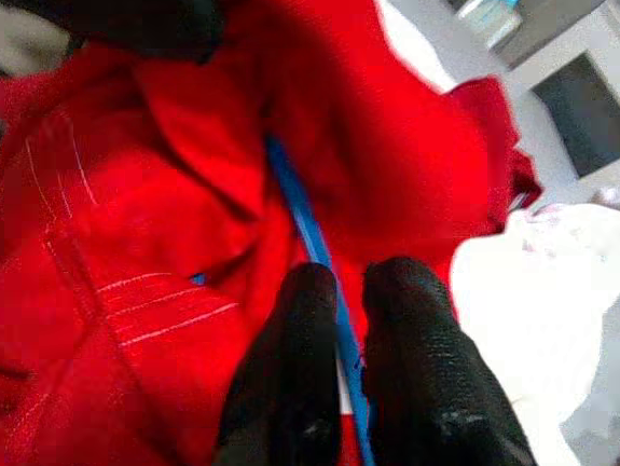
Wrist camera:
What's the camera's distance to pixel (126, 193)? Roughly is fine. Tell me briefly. Around 0.12 m.
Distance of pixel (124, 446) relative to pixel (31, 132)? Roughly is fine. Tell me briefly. I get 0.10 m.
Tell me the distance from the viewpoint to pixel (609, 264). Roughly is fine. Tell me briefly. I'd estimate 0.35 m.
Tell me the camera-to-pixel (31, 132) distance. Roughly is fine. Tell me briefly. 0.14 m.
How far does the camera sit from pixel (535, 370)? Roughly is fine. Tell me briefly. About 0.29 m from the camera.
